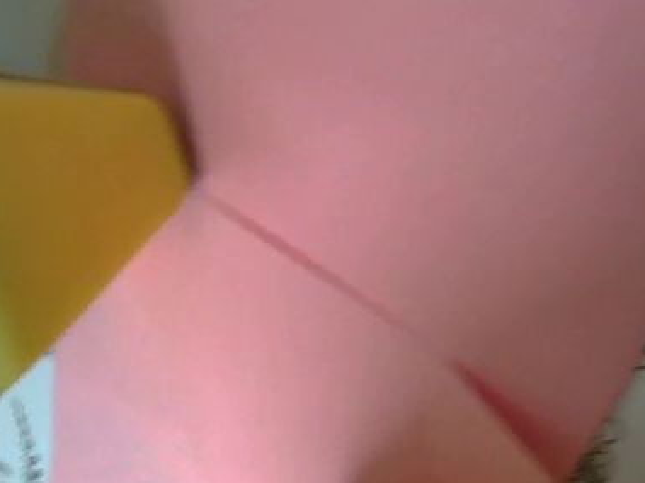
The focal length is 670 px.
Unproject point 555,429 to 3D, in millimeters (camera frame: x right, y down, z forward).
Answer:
(26, 21, 72)

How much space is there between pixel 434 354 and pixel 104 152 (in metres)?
0.047

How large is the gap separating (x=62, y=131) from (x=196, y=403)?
52 millimetres

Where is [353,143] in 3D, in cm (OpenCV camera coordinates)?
(0.4, -1.1, 8.0)

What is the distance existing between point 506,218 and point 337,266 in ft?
0.078

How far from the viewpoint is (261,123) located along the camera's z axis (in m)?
0.088

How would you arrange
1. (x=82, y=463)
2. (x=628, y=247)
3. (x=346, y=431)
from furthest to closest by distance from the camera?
(x=82, y=463)
(x=346, y=431)
(x=628, y=247)

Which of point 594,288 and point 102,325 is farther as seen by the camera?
point 102,325

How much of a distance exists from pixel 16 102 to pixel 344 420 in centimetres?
5.6

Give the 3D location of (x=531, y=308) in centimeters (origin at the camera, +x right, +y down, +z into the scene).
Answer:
(2.2, 0.7, 7.1)

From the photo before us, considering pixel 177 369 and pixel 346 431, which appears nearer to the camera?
pixel 346 431

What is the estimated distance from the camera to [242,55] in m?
0.087

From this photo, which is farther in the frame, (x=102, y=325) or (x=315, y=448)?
(x=102, y=325)

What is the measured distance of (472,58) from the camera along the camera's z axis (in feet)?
0.226

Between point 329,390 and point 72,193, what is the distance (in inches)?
1.64

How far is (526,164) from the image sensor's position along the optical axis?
68mm

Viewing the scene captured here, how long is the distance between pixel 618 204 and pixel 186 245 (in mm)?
63

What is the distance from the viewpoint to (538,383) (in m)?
0.072

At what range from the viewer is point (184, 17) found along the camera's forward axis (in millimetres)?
92

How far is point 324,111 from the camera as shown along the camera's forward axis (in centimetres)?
8.2

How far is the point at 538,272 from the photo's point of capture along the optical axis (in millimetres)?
69

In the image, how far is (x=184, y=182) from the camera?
0.096 metres

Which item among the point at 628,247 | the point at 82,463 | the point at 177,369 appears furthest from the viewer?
the point at 82,463
